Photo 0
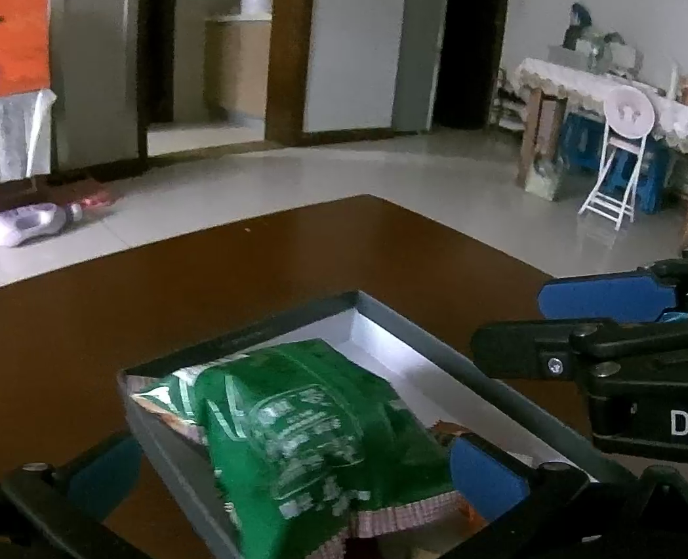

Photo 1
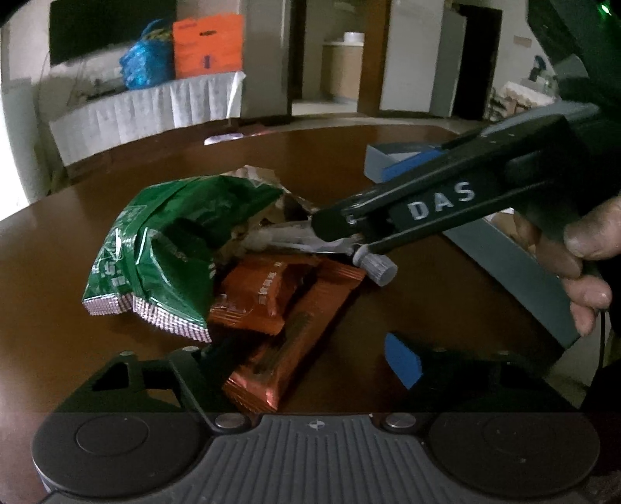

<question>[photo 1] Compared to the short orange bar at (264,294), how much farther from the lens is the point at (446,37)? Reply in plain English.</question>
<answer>The extra depth of the point at (446,37) over the short orange bar at (264,294) is 2132 mm.</answer>
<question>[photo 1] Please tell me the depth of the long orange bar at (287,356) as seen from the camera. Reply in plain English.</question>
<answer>As far as I can tell, the long orange bar at (287,356) is 150 mm from the camera.</answer>
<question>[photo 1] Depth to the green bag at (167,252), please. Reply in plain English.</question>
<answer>From where the picture was taken, the green bag at (167,252) is about 140 mm away.</answer>
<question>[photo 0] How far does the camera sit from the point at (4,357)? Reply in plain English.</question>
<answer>The camera sees the point at (4,357) at a depth of 267 mm.</answer>
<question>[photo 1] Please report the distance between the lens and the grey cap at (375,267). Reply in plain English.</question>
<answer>The distance between the lens and the grey cap at (375,267) is 202 mm.</answer>
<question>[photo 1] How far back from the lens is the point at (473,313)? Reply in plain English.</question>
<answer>In camera coordinates, the point at (473,313) has a depth of 190 mm.</answer>
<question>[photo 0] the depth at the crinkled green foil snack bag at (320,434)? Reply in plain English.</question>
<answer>The crinkled green foil snack bag at (320,434) lies at roughly 154 mm from the camera.</answer>
